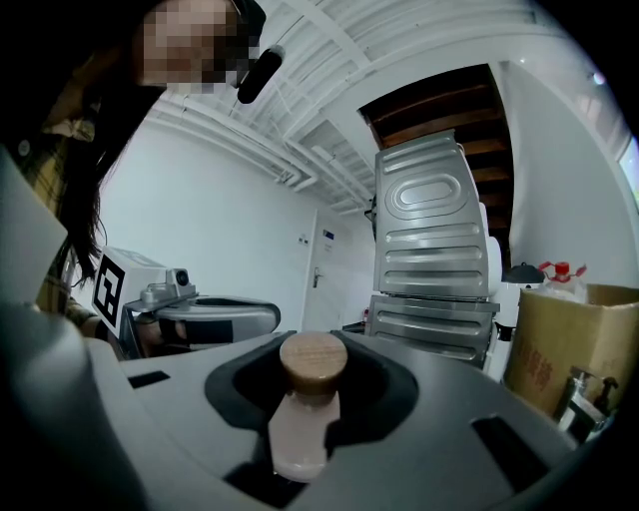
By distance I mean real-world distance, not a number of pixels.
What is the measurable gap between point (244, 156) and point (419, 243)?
1945 mm

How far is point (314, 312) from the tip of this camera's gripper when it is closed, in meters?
2.35

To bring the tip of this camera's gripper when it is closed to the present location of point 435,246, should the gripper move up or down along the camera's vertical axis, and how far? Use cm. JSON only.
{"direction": "up", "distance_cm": 9.8}

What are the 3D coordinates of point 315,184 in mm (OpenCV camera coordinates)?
(-33, -1203, 2316)

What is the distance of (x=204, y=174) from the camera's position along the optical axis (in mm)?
1284

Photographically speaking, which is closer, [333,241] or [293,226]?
[293,226]

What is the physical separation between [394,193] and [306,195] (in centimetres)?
183.1

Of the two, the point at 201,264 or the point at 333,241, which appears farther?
the point at 333,241

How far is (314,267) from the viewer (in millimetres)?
2342

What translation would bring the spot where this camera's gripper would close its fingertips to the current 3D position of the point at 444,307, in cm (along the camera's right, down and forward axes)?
(47.1, 13.0, 32.8)

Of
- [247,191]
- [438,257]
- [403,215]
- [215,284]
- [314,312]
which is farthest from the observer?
[314,312]

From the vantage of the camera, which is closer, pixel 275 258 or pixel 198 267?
pixel 198 267

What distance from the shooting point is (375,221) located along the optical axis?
0.73 m

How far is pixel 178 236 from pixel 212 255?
1.286ft

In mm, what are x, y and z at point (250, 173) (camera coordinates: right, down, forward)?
(-839, -1061, 1654)

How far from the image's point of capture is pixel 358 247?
3145mm

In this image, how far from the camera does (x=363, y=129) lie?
45.13 inches

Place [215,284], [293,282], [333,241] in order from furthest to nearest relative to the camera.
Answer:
1. [333,241]
2. [293,282]
3. [215,284]

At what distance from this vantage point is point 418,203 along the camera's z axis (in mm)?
572

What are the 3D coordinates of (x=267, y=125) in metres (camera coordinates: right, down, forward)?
(-0.576, -1.530, 1.358)

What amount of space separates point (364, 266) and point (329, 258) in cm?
106.4

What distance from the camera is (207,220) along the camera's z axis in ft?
4.40

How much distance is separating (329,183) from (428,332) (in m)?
2.27

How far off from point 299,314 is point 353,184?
2020 millimetres

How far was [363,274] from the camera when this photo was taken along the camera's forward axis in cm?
323.5

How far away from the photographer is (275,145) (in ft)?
4.52

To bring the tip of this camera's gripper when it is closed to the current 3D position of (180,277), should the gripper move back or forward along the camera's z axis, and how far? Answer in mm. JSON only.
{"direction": "forward", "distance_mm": 32}
